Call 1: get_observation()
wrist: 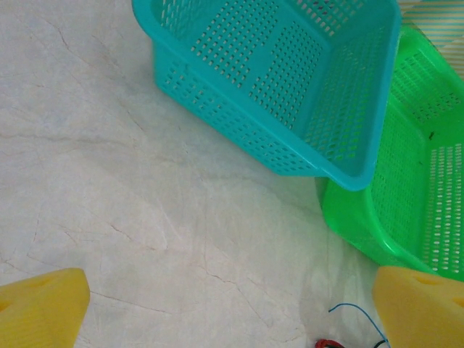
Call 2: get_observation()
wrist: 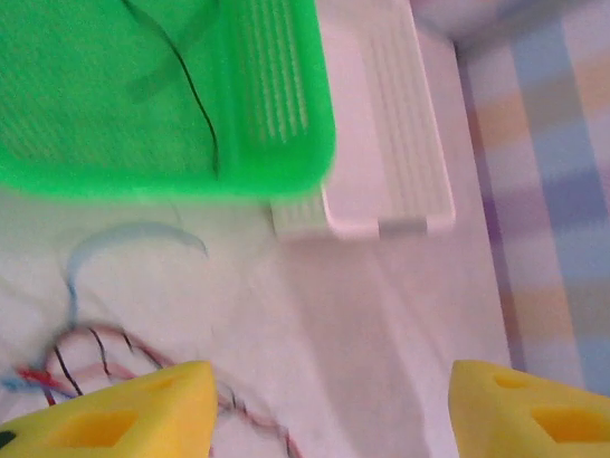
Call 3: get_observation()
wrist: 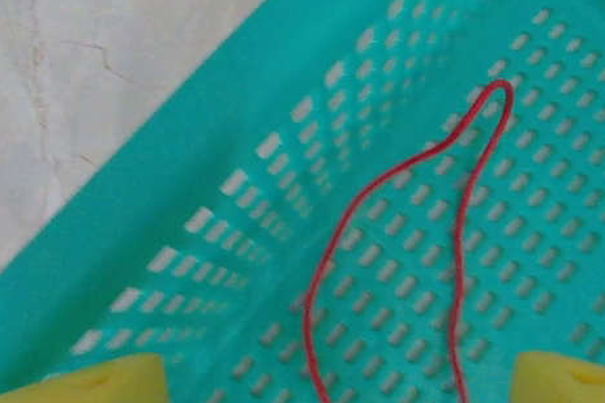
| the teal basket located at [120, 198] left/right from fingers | left 37 mm |
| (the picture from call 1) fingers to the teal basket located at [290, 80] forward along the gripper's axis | 359 mm |
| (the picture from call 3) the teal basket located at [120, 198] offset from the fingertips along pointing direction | 9 mm |
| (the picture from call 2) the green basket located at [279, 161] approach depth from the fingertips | 285 mm |
